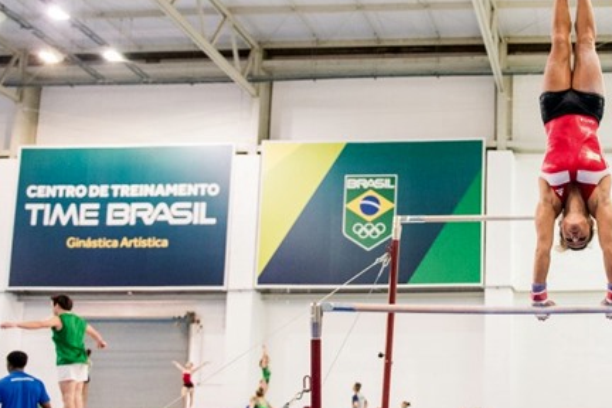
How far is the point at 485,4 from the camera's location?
1978cm

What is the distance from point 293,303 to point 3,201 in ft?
22.7

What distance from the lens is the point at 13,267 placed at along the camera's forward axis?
23.2 m

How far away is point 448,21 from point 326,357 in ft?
25.2

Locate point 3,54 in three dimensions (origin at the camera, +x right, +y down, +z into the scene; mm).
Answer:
(-7194, -3558, 25079)

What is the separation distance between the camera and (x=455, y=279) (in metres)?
21.4

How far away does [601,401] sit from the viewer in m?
21.2

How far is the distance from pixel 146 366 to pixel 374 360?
498 centimetres

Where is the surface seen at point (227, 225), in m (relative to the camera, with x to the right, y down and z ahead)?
(-1.69, 0.47, 22.58)

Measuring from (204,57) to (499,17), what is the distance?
272 inches

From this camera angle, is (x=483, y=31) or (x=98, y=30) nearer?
(x=483, y=31)

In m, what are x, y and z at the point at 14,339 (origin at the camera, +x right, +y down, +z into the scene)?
(-6.44, 2.99, 23.43)

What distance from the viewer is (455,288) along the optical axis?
71.5ft

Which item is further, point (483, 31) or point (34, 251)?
point (34, 251)

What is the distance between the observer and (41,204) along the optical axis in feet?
76.6

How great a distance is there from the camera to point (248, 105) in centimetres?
2390

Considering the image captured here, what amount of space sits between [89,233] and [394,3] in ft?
27.0

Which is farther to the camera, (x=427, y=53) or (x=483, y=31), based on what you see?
(x=427, y=53)

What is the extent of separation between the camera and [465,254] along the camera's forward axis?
21.5 metres

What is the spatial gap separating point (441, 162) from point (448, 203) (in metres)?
0.90

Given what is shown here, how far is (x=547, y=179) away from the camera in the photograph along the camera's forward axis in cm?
776
